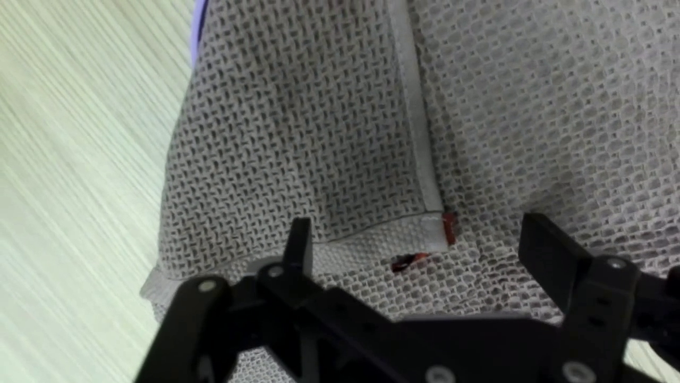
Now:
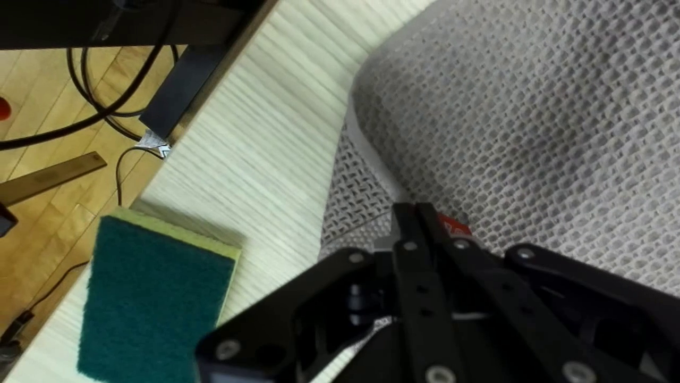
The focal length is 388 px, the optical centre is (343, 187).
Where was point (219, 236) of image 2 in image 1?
out of view
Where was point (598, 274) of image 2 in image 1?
on the gripper
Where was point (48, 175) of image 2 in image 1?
out of view
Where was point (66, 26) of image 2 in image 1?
out of view
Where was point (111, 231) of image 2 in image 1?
out of view
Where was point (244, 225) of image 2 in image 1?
out of view
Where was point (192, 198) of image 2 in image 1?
out of view
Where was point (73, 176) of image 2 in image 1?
out of view
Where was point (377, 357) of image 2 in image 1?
on the gripper
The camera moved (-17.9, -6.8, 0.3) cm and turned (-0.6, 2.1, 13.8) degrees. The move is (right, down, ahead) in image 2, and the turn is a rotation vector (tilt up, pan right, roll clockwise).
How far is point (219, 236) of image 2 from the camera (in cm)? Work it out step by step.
Same point in image 1: out of view, so can't triangulate
Depth ≈ 21.1 cm
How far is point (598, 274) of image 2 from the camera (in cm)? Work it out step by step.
Same point in image 1: it moves with the camera, so can't triangulate
Depth ≈ 10.8 cm
